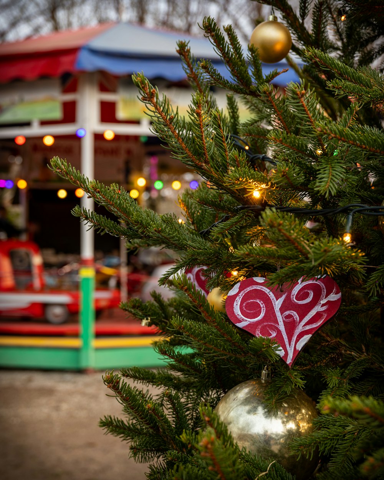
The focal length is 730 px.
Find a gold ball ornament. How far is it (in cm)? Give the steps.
Location: (272, 40)
Edge pixels: (268, 17), (275, 63)
Size in pixels = √((275 − 268)² + (63 − 17)²) = 47 px
True size ≈ 6.0 cm
Depth = focal length × true size ÷ size in pixels = 730 × 6.0 ÷ 47 = 93.2 cm
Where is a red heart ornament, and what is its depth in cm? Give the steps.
Location: (283, 310)
Edge pixels: (227, 312), (338, 308)
Size in pixels = √((338 − 227)² + (312 − 308)²) = 111 px
True size ≈ 13.3 cm
Depth = focal length × true size ÷ size in pixels = 730 × 13.3 ÷ 111 = 87.5 cm
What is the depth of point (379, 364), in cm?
88.8
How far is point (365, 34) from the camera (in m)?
0.968
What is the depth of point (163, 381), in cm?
94.8
